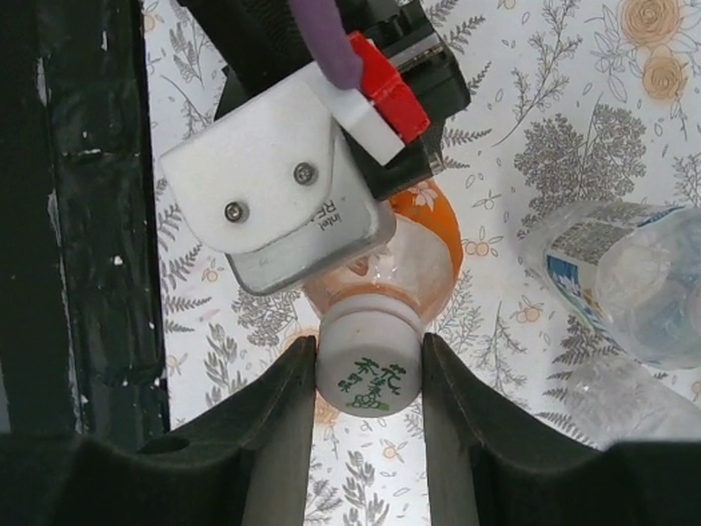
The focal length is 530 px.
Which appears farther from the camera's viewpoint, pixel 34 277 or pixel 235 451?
pixel 34 277

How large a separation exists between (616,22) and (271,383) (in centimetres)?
35.4

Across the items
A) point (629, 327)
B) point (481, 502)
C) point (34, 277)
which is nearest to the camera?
point (481, 502)

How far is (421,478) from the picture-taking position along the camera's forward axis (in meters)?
0.399

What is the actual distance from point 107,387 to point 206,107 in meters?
0.222

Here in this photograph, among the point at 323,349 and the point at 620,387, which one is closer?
the point at 323,349

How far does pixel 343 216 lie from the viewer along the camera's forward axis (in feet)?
0.418

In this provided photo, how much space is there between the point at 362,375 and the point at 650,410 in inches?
9.19

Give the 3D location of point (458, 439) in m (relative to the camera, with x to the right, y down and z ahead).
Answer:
(0.017, 0.028, 0.082)

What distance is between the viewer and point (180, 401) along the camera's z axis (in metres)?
0.398

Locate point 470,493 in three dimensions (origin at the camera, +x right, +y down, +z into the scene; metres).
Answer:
(0.017, 0.032, 0.071)

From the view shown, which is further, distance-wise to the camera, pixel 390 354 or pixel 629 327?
pixel 629 327

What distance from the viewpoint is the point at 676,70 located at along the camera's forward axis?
342 millimetres

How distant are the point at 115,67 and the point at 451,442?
36.7 cm

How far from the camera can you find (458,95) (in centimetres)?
16.6

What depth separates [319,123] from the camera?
12.3cm

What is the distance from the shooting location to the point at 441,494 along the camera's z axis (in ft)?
0.340

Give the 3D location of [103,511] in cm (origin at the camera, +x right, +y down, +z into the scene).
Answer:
(-1.9, 1.9, 3.9)

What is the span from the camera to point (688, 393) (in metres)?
0.377

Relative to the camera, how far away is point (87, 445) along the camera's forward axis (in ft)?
0.126

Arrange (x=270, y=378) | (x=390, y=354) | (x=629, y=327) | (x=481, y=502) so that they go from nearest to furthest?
(x=481, y=502)
(x=270, y=378)
(x=390, y=354)
(x=629, y=327)

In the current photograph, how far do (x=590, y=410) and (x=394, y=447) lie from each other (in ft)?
0.489

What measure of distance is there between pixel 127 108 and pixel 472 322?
28.4cm
